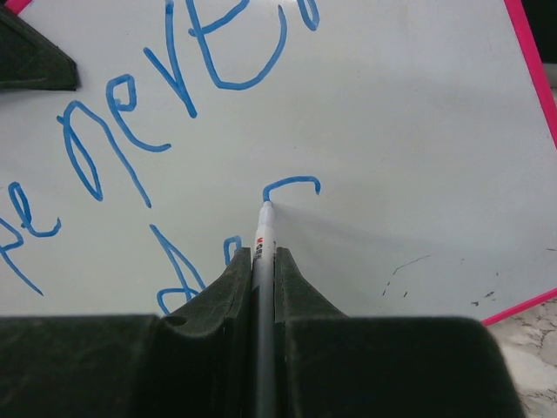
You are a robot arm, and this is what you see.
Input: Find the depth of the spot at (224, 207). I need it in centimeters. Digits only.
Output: 19
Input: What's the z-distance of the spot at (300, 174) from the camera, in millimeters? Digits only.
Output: 183
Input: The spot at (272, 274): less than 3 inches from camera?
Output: no
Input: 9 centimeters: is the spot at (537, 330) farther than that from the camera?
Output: yes
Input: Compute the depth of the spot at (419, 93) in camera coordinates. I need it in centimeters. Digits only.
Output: 17
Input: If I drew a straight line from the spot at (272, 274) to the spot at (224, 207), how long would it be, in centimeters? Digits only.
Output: 9
